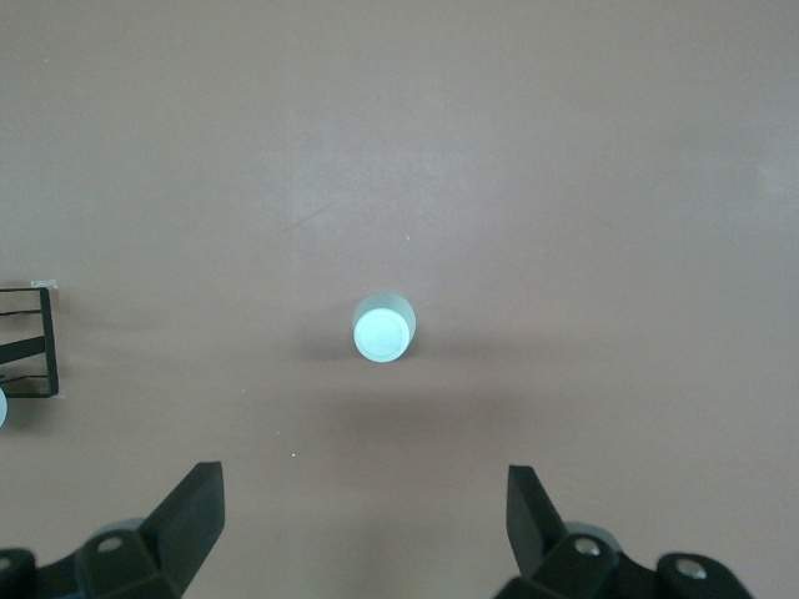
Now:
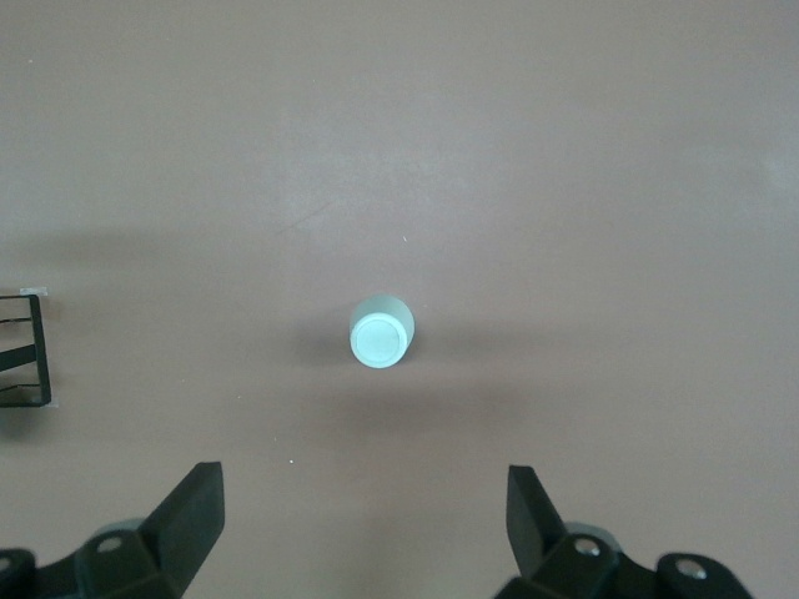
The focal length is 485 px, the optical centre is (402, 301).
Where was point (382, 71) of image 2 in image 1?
[388, 74]
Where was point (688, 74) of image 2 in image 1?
[685, 81]
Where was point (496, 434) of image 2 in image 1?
[495, 431]
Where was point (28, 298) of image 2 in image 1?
[38, 291]
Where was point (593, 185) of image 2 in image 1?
[592, 187]
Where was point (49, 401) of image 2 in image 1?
[56, 392]
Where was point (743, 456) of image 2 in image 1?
[737, 454]
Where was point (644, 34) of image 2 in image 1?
[642, 42]
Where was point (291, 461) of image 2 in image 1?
[293, 454]
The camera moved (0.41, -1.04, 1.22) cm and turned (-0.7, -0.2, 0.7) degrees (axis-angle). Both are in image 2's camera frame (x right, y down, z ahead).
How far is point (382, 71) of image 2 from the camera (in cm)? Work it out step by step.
Match in image 1: (388, 74)
Lens distortion: small
Without the rotation = (388, 74) rotated by (0.7, 0.2, -0.7) degrees = (387, 67)
Parallax in x = 387 − 382 = 5 px, too small to triangulate
Estimated depth ≈ 52.5 cm
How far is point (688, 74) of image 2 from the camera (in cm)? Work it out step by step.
Match in image 1: (685, 81)
Lens distortion: small
Without the rotation = (685, 81) rotated by (0.7, 0.2, -0.7) degrees = (686, 70)
Parallax in y = 70 − 74 = -4 px, too small to triangulate
Estimated depth ≈ 52.7 cm
